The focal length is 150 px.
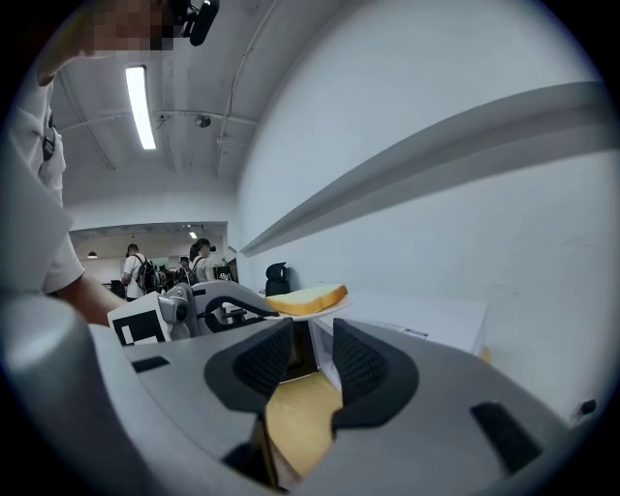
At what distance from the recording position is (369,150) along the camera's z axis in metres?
0.49

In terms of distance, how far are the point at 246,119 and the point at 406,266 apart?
2504mm

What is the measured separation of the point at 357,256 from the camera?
765mm

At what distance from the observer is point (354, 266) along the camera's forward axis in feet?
2.59

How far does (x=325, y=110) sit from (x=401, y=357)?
1043 millimetres

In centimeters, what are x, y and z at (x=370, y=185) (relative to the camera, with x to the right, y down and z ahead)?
(29.1, -30.6, 66.8)

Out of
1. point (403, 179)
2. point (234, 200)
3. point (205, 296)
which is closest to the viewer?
point (205, 296)

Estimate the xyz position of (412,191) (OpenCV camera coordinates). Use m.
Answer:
(0.417, -0.232, 0.518)

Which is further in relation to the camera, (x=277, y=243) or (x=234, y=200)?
(x=234, y=200)

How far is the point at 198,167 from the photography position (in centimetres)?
244.0

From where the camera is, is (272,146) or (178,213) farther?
(178,213)

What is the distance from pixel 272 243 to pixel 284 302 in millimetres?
1586

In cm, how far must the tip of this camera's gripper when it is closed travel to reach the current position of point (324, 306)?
10.8

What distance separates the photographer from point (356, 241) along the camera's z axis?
0.77 meters

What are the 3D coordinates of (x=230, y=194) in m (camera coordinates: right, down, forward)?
(-1.834, -1.183, 2.927)

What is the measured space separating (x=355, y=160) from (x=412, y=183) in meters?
0.26

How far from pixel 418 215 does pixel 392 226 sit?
119 millimetres

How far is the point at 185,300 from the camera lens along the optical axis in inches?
5.14

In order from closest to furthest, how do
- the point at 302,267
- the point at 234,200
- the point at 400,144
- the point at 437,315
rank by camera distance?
the point at 437,315, the point at 400,144, the point at 302,267, the point at 234,200

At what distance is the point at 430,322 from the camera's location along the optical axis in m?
0.24

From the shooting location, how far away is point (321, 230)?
100.2 centimetres

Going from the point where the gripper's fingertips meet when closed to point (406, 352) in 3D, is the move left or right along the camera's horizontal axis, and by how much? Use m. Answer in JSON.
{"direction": "right", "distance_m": 0.054}

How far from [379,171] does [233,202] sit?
318.9cm

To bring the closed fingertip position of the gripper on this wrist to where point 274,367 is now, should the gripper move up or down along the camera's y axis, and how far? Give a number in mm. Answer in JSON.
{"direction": "down", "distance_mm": 18}

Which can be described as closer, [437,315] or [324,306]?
[324,306]

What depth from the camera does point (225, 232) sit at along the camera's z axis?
317.7 cm

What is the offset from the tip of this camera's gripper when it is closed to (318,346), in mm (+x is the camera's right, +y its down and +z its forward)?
(29, 302, 356)
